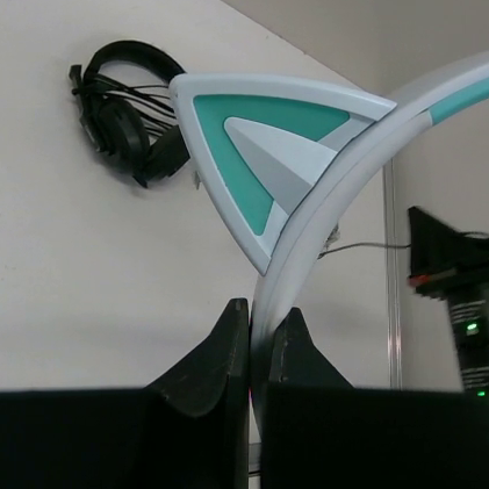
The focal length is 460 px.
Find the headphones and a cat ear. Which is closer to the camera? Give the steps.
Headphones: at (119, 128), depth ≈ 52.1 cm
Cat ear: at (264, 135), depth ≈ 11.2 cm
Compare the depths: 11.2 < 52.1
Closer: cat ear
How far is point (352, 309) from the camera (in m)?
0.848
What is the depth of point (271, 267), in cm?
12.1
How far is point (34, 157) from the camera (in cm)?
51.5
